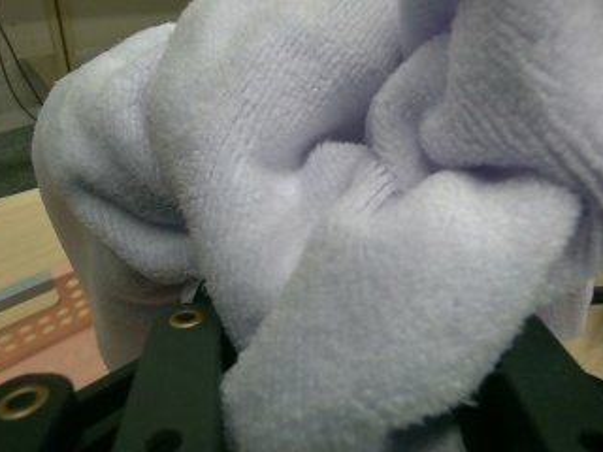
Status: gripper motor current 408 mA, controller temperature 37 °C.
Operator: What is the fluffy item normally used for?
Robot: Drying or wiping things.
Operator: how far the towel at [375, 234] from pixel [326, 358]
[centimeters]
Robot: ~2.0 cm
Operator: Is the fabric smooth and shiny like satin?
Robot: No, it's fuzzy and matte.
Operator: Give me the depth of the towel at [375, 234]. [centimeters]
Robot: ~6.0 cm
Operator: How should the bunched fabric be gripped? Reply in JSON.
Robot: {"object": "bunched fabric", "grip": "pinch a thick fold firmly", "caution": "keep loose folds from snagging on nearby objects"}
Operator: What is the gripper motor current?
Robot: The gripper motor current is 408 mA.
